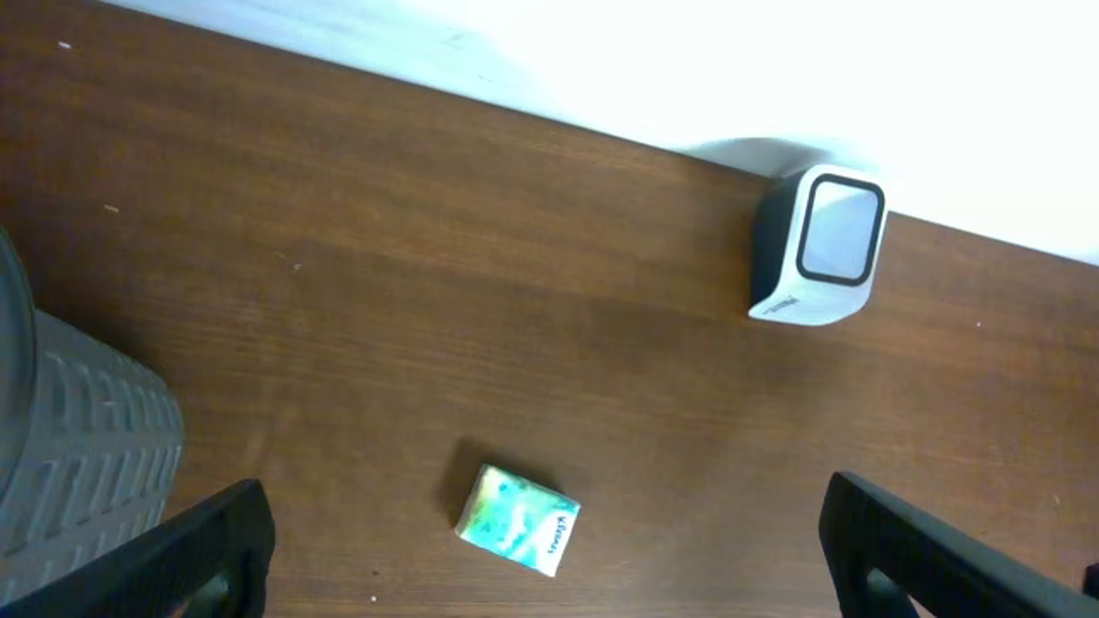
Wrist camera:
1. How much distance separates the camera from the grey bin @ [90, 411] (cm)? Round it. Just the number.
22
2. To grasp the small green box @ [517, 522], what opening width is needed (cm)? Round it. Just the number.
5
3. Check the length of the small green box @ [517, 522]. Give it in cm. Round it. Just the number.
8
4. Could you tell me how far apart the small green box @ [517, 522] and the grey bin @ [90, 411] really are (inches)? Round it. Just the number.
10
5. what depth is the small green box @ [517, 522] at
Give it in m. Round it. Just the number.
0.39
